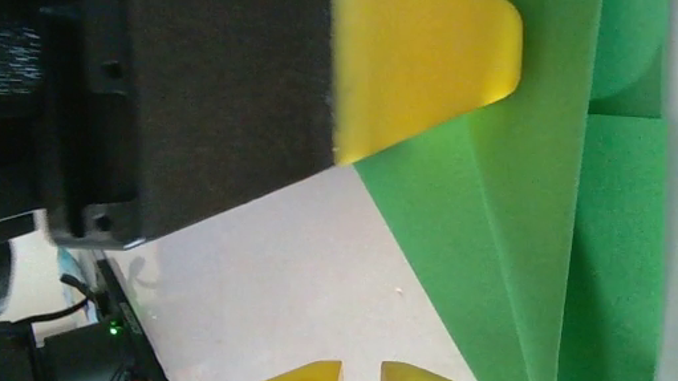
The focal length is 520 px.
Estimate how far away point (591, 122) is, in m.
0.095
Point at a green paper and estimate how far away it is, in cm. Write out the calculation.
Pixel: (614, 292)
Edge pixels: (569, 288), (661, 300)
Size in pixels = √((661 - 569)² + (300 - 288)²) = 93 px
Real size ≈ 1.7 cm
Depth = focal length · real size / size in pixels = 520 · 1.7 / 93 = 9.5 cm
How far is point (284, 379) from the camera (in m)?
0.083
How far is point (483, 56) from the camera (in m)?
0.089
